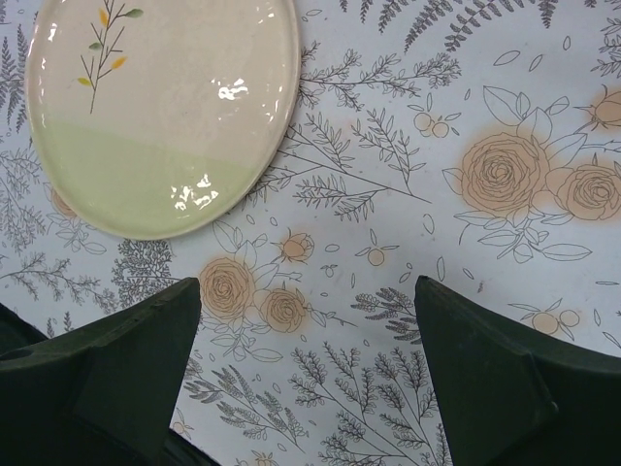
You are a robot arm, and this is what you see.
Query: In this image, which is closer: the surface at column 164, row 358 or the surface at column 228, row 124? Answer in a sentence.
Result: Of the surface at column 164, row 358 and the surface at column 228, row 124, the shallower in depth is the surface at column 164, row 358.
Query: Please determine how far apart the surface at column 133, row 119 and the surface at column 228, row 124 are. (Unit: cm) Round it. Answer in a sentence.
Result: Taking depth into account, the surface at column 133, row 119 and the surface at column 228, row 124 are 7 centimeters apart.
Query: how far apart the surface at column 164, row 358 and the surface at column 215, row 401
(Unit: cm) Round it. Answer in a sentence.
Result: In the real scene, the surface at column 164, row 358 and the surface at column 215, row 401 are separated by 15 centimeters, point to point.
Query: The surface at column 133, row 119 is how far from the camera, in cm? Round it. Answer in a sentence.
Result: Relative to the camera, the surface at column 133, row 119 sits at a depth of 25 centimeters.
Query: Give the depth of the surface at column 535, row 382 relative to the camera. (Unit: cm) Round it. Answer in a sentence.
Result: From where the picture was taken, the surface at column 535, row 382 is about 7 centimeters away.
Query: From the camera, how far is the surface at column 215, row 401, in cm? Round it. Answer in a sentence.
Result: Along the camera's viewing axis, the surface at column 215, row 401 is 25 centimeters out.
Query: distance camera the surface at column 390, row 118
(Unit: cm) Round it. Answer in a sentence.
Result: The distance from the camera to the surface at column 390, row 118 comes out to 21 centimeters.
